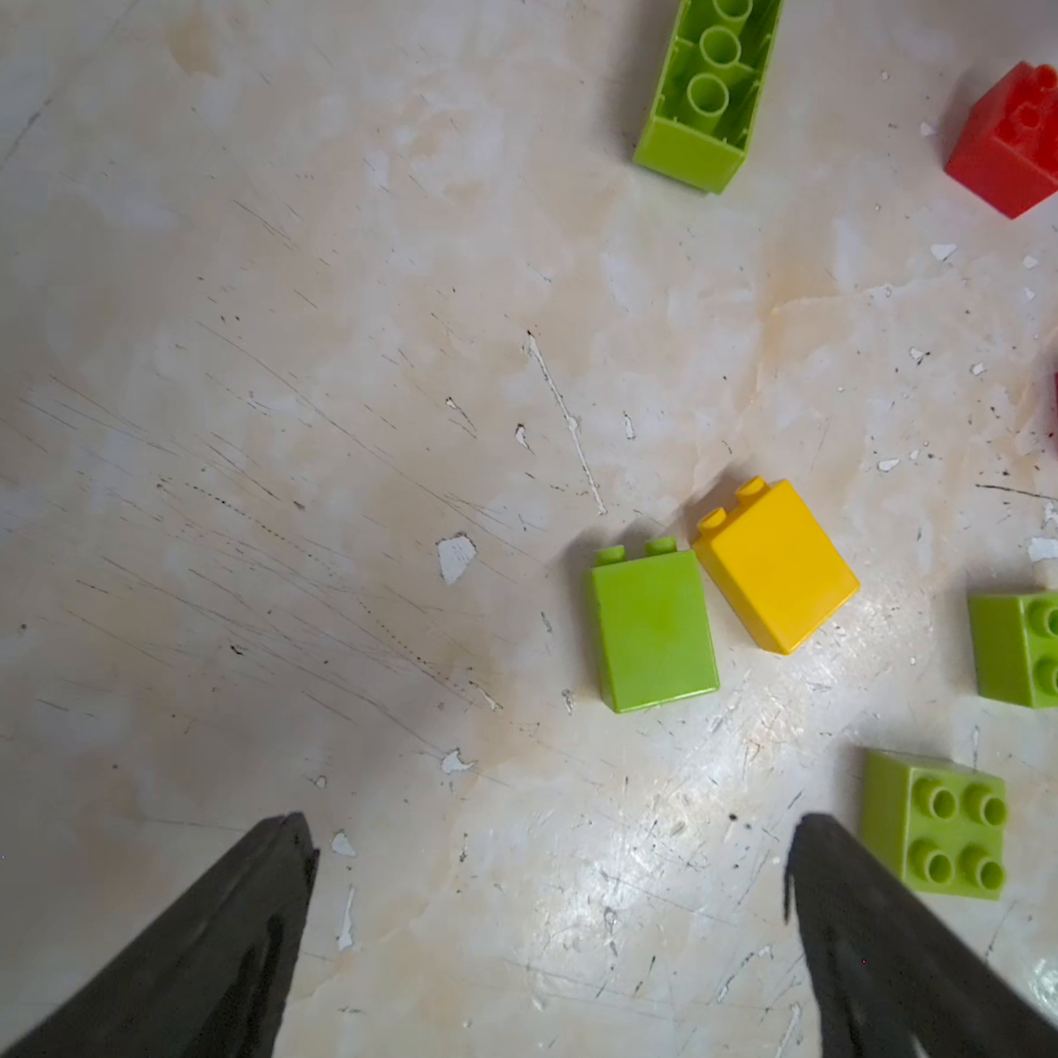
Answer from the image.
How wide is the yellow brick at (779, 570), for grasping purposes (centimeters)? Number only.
3.4
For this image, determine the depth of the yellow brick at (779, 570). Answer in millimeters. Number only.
176
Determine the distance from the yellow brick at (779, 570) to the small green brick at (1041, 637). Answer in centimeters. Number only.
8.4
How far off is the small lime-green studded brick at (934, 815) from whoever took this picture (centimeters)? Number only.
16.7
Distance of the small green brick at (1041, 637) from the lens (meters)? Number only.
0.181
